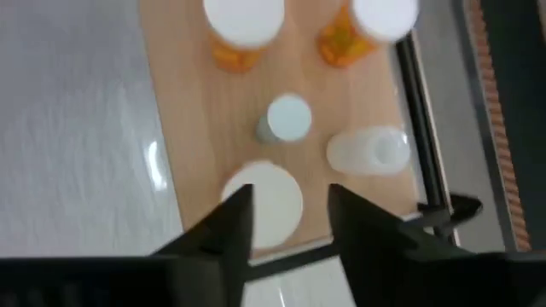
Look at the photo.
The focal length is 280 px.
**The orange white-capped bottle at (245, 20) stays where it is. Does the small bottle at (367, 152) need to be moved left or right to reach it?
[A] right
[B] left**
B

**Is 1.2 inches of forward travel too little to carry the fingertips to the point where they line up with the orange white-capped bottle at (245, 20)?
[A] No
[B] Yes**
B

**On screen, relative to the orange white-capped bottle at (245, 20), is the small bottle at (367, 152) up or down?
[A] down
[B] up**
A

